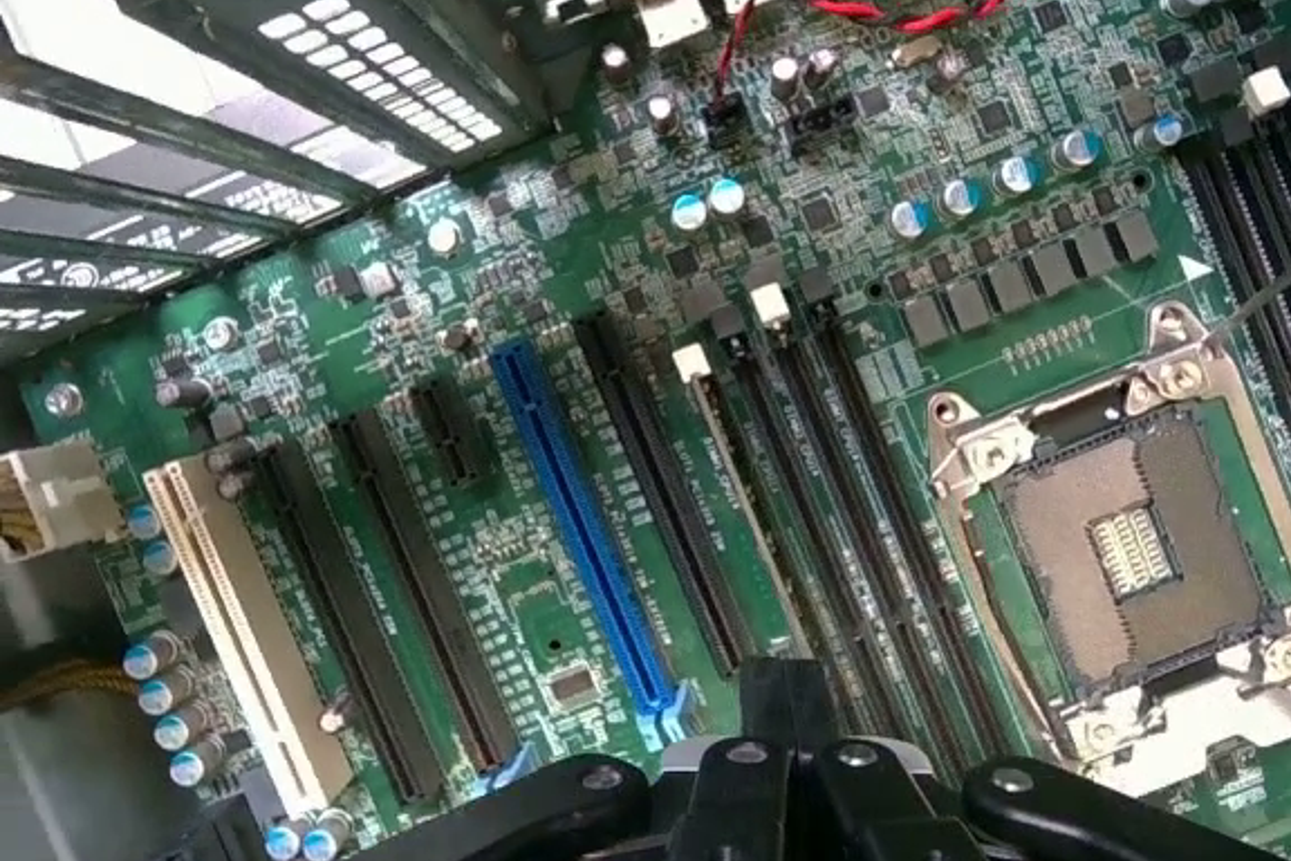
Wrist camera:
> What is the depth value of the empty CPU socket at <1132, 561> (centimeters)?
21 centimeters
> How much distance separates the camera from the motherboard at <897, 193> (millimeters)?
206 millimeters
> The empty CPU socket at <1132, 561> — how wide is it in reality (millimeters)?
49 millimeters
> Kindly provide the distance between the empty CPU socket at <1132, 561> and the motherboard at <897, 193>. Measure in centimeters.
10 centimeters
